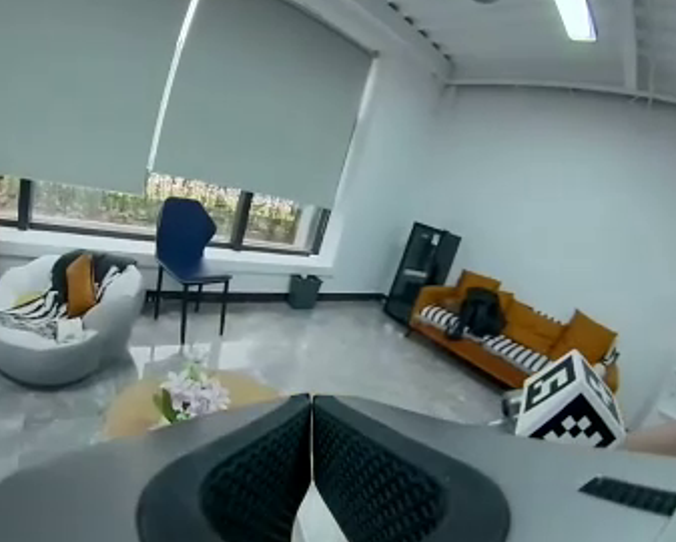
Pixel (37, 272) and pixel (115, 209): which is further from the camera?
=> pixel (115, 209)
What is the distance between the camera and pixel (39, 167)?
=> 1.37 meters
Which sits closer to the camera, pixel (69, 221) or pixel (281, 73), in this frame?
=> pixel (69, 221)
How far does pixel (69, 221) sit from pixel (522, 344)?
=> 3.81 meters
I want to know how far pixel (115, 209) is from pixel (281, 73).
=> 1.75 meters
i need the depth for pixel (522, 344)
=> 2.47 meters
